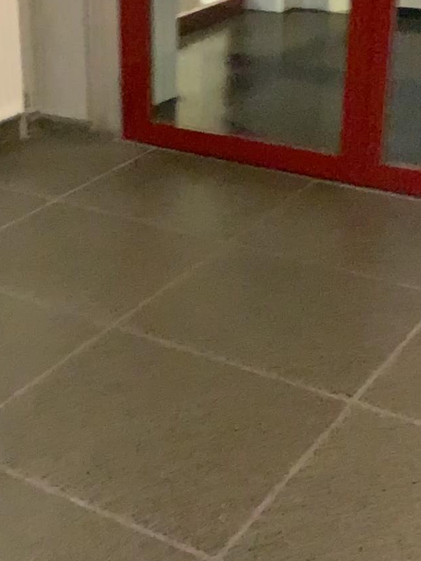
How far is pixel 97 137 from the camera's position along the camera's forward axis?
446 centimetres

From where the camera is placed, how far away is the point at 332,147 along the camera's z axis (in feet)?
13.8

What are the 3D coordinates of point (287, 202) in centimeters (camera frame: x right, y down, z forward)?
(28, -28, 386)

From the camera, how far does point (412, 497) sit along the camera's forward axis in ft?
7.68

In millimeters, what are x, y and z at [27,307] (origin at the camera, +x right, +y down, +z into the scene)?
(-534, 78, 3095)

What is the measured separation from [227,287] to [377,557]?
122 centimetres

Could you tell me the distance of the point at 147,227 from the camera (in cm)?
365

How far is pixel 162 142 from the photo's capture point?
14.1 ft

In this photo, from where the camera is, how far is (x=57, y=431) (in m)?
2.52

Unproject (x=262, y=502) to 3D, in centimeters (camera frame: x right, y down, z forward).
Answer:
(11, 47, 231)

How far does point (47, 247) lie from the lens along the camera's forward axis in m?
3.48

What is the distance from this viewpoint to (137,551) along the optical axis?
7.08 feet

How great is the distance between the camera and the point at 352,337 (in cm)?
296
